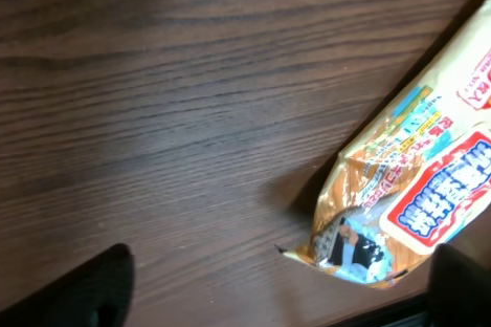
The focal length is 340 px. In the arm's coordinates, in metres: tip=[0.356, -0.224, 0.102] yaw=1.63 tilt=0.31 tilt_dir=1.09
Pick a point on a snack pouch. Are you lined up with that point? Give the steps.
Snack pouch: pixel (428, 162)
Spot straight below the gripper: (219, 90)
Gap right in the image: about 0.130 m
Gap up in the image: about -0.057 m
Image right, in the arm's axes = (cos(yaw), sin(yaw)) = (cos(1.63), sin(1.63)) = (-0.059, 0.998)
Image up, in the arm's axes = (-sin(yaw), cos(yaw)) = (-0.998, -0.059)
Move = gap right * image right + gap up * image up = 0.130 * (-0.059, 0.998) + (-0.057) * (-0.998, -0.059) = (0.049, 0.133) m
Goal = tip + move = (0.356, -0.224) + (0.049, 0.133) = (0.405, -0.091) m
Distance to move = sqrt(0.049^2 + 0.133^2) = 0.142 m
Lined up (within 0.02 m)? 0.142 >= 0.02, so no
